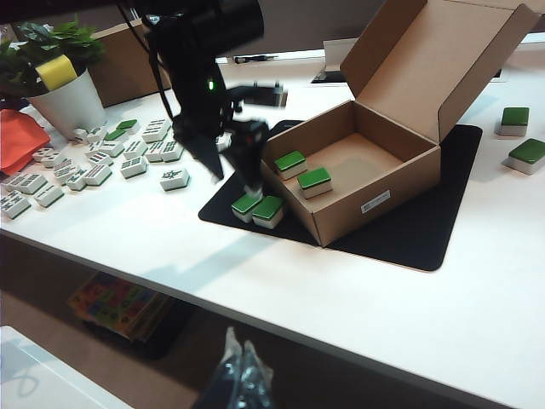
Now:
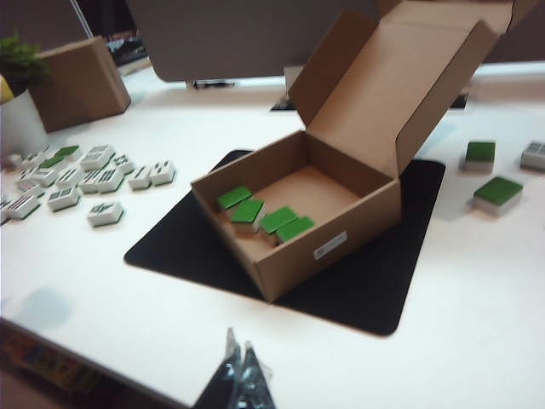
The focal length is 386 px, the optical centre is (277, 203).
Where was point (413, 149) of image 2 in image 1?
[454, 119]
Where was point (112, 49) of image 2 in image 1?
hidden
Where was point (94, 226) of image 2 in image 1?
[166, 189]
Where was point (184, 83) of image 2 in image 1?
[225, 58]
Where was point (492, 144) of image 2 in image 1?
[526, 109]
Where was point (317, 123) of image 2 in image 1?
[365, 94]
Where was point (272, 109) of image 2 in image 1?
[312, 81]
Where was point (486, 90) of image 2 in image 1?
[521, 58]
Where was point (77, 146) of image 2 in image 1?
[136, 120]
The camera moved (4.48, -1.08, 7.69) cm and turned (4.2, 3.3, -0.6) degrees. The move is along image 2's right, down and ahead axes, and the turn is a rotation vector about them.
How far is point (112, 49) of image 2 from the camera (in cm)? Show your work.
In image 1: hidden, so can't triangulate
Depth by eye ≈ 151.0 cm
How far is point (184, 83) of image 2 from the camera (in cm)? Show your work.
In image 1: (225, 58)
Lens distortion: small
Corrected for the turn = (225, 58) rotated by (-4.2, -3.3, 0.6) degrees = (205, 88)
Shift in x = 205 - 184 = 21 px
Pixels from centre = 205 - 277 = -72 px
Depth = (focal length * move right - pixels from centre * move ahead) / shift = (386 * 4.48 - (-72) * 7.69) / 21 = (1729.28 - (-553.68)) / 21 = 2282.96 / 21 = 108.7 cm
